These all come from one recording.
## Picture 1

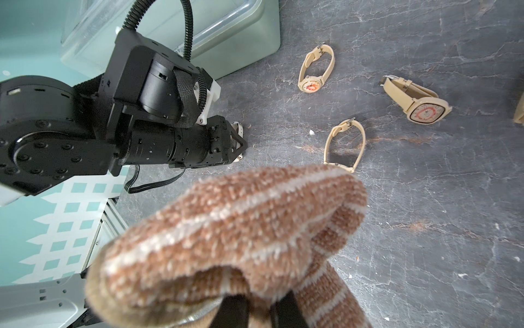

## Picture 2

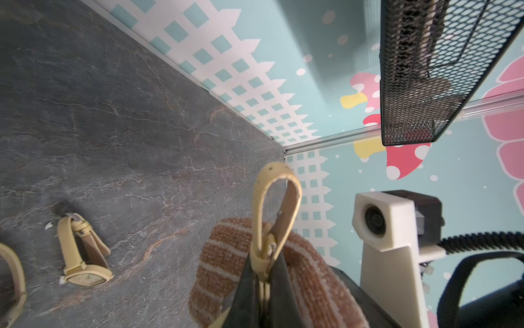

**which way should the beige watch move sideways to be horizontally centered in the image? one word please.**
Right

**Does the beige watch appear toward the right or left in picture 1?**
Right

